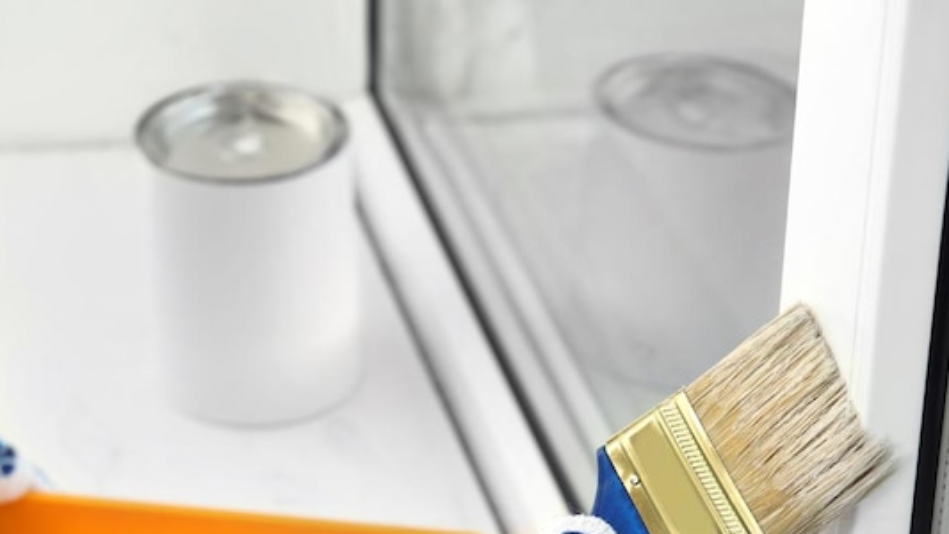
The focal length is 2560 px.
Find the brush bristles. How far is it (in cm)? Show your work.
Pixel: (787, 429)
Opposite edges: (755, 333), (823, 527)
Size in pixels = sqrt((823 - 755)^2 + (527 - 333)^2) = 206 px
Real size ≈ 6.5 cm
Depth = focal length * real size / size in pixels = 2560 * 6.5 / 206 = 80.8 cm
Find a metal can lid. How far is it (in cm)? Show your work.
Pixel: (241, 132)
Opposite edges: (136, 134), (348, 130)
Size in pixels = sqrt((348 - 136)^2 + (134 - 130)^2) = 212 px
Real size ≈ 9.8 cm
Depth = focal length * real size / size in pixels = 2560 * 9.8 / 212 = 118.3 cm
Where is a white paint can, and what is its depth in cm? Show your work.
Pixel: (253, 253)
Opposite edges: (235, 82), (271, 420)
Size in pixels = sqrt((271 - 235)^2 + (420 - 82)^2) = 340 px
Real size ≈ 15.6 cm
Depth = focal length * real size / size in pixels = 2560 * 15.6 / 340 = 117.5 cm
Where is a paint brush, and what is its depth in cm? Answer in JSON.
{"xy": [736, 469], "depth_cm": 81.6}
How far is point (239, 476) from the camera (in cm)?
118.6
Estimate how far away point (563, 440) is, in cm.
116.2
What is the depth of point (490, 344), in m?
1.25
